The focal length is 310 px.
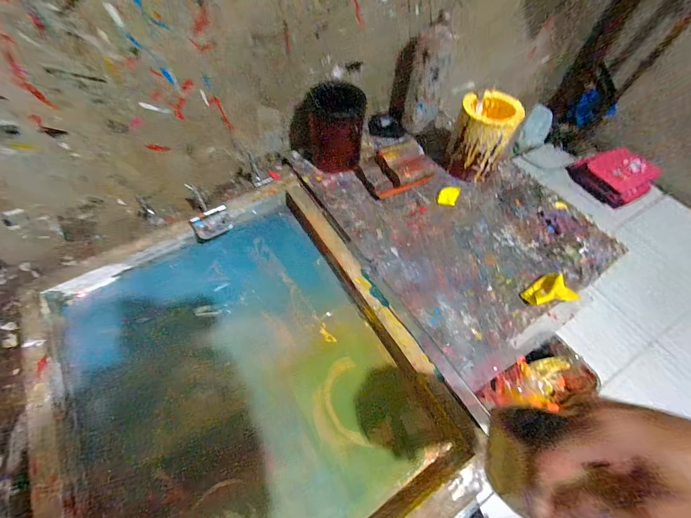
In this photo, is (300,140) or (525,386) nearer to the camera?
(300,140)

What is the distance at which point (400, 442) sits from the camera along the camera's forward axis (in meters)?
0.40

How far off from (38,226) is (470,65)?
0.97 meters

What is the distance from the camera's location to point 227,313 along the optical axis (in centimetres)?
48.2

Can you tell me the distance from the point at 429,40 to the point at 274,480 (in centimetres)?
74.1

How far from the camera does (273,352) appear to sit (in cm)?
45.7

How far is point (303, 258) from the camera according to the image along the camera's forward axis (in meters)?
0.55

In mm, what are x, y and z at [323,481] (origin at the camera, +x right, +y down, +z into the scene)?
(-27, 272, 379)

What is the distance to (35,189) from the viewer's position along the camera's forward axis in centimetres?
50.3

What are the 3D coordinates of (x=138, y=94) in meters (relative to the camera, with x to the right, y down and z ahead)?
(-0.314, -0.249, 0.472)

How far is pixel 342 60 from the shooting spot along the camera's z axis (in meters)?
0.60

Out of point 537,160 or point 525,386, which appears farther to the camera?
point 537,160

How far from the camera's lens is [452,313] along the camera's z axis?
49.7 cm

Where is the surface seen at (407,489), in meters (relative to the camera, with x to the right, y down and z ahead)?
(0.073, 0.270, 0.364)

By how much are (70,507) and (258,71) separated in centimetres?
63.5

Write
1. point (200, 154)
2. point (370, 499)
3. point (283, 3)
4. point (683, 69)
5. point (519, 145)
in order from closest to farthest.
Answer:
point (370, 499), point (283, 3), point (200, 154), point (683, 69), point (519, 145)

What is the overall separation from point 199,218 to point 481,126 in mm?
505

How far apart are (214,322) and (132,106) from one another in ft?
1.17

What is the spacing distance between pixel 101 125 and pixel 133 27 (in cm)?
15.1

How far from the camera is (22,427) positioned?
0.38 meters

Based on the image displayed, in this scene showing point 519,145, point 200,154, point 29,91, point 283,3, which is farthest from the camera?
point 519,145

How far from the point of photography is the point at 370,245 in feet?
1.84
